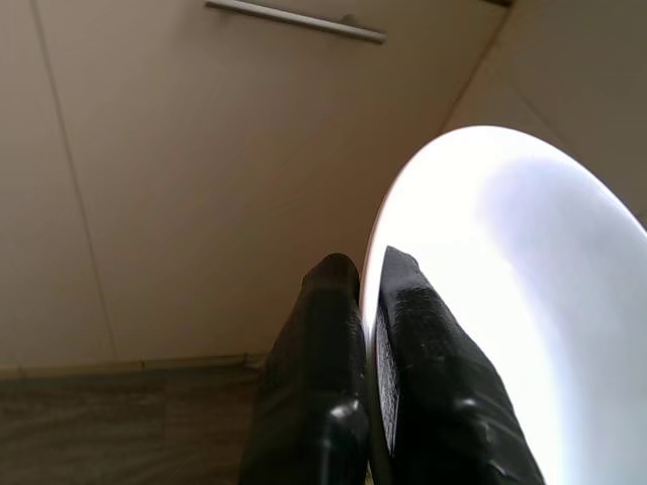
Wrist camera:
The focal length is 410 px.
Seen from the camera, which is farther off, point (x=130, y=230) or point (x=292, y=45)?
Point (x=130, y=230) sits farther back.

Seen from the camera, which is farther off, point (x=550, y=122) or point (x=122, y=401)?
Point (x=122, y=401) sits farther back.

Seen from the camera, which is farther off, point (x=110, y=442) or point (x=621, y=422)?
Point (x=110, y=442) sits farther back.

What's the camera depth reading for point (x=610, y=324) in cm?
15.3 centimetres or so.

